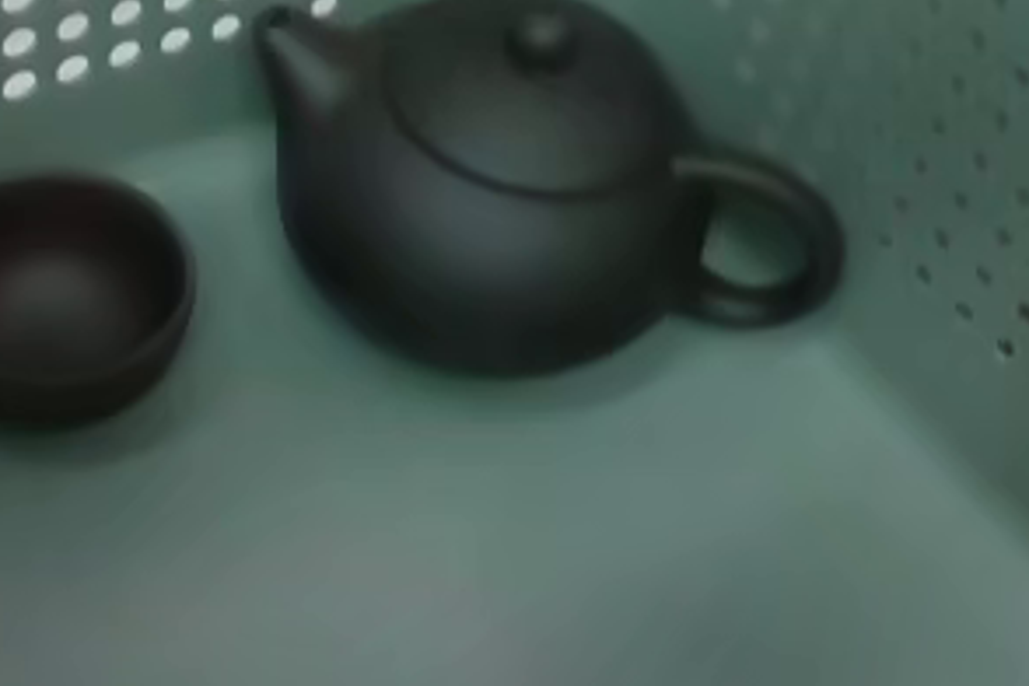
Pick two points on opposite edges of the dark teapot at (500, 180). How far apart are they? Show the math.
Physical span ≈ 8.6 cm
Opposite edges: (281, 204), (747, 154)
Span in pixels = sqrt((747 - 281)^2 + (204 - 154)^2) = 469 px
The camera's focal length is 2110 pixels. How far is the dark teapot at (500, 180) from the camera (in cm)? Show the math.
Depth = focal length * physical span / span in pixels = 2110 * 8.6 / 469 = 38.7 cm
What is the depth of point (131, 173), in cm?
40.2
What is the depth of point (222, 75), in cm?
40.1
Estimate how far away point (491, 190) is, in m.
0.36
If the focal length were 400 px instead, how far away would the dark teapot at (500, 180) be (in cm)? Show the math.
Depth = focal length * physical span / span in pixels = 400 * 8.6 / 469 = 7.3 cm
